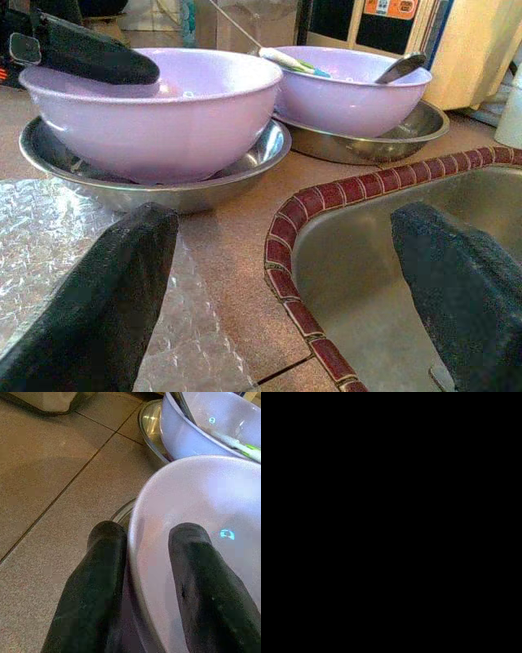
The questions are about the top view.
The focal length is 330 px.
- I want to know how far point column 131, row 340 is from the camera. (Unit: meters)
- Around 0.066 meters.
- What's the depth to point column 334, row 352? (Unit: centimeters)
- Around 12.7 centimeters.
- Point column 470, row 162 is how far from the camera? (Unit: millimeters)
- Around 303 millimeters.
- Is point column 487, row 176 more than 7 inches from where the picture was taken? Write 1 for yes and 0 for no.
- 1
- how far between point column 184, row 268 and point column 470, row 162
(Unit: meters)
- Around 0.282 meters.
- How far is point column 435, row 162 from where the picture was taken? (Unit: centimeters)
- Around 28.3 centimeters.
